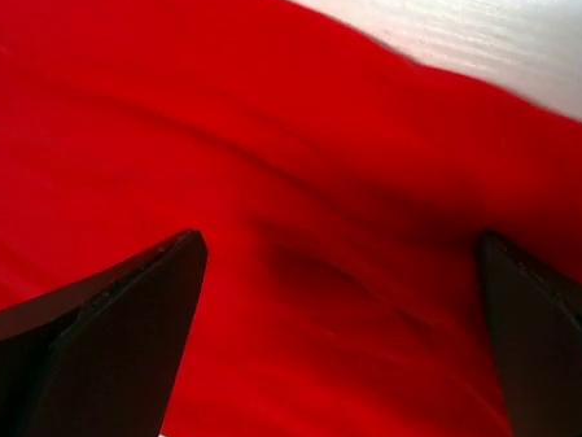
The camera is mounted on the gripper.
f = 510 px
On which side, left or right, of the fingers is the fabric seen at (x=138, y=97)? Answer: left
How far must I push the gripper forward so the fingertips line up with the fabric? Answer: 5.7 centimetres
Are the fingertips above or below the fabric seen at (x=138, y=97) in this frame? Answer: below
